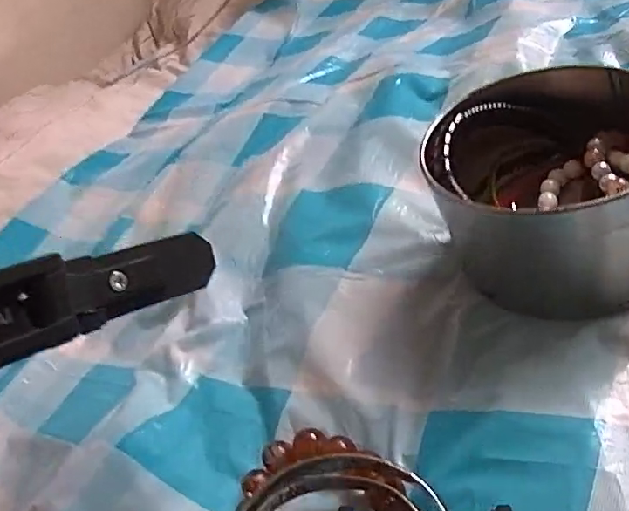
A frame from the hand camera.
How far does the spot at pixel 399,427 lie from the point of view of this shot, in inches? ~6.3 inches
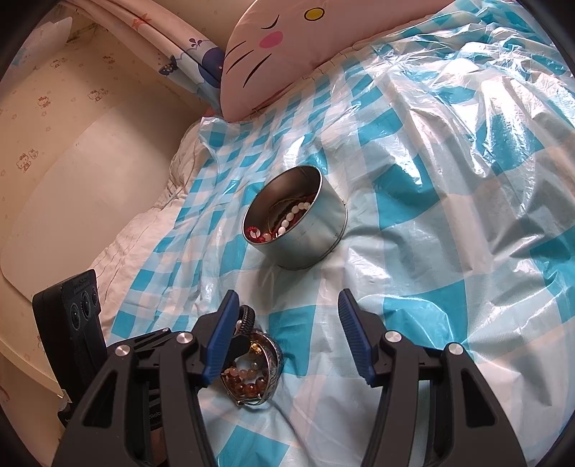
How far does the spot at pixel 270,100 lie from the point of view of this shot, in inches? ~30.2 inches
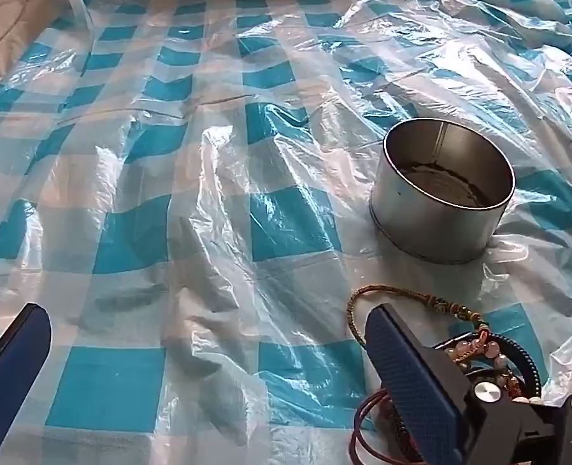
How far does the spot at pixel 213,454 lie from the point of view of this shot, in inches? ~5.0 inches
